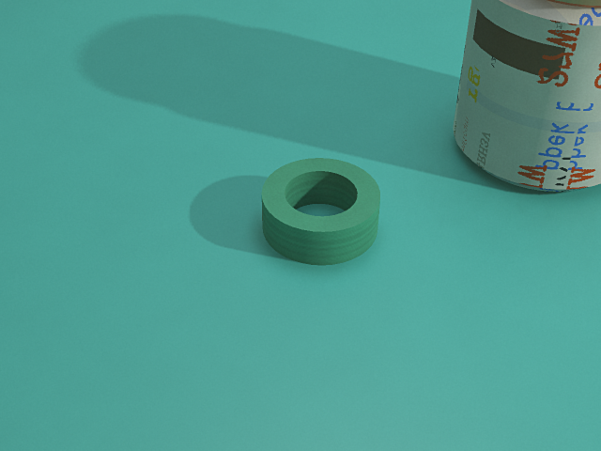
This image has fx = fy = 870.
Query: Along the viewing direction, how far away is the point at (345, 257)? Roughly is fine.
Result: Roughly 37 cm
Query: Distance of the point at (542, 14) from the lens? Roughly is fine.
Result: Roughly 36 cm
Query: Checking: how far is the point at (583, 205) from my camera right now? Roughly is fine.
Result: Roughly 41 cm
